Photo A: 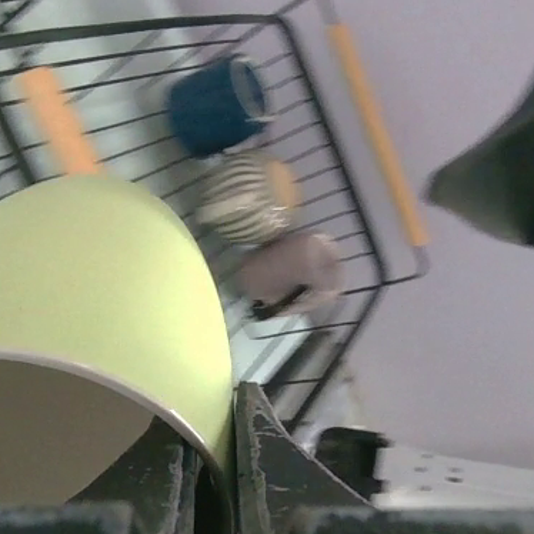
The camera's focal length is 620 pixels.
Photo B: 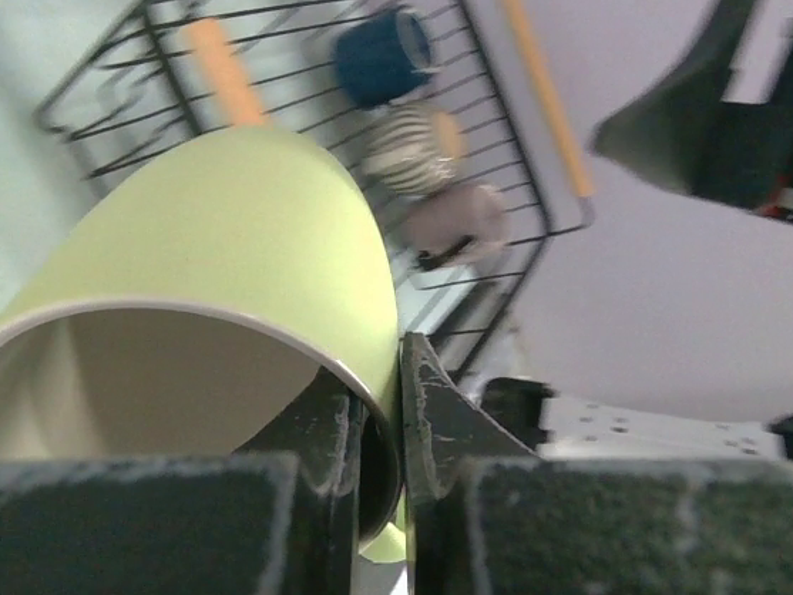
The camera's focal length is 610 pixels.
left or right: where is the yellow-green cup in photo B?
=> Left
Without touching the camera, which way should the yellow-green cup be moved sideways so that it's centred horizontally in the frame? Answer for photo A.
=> Right
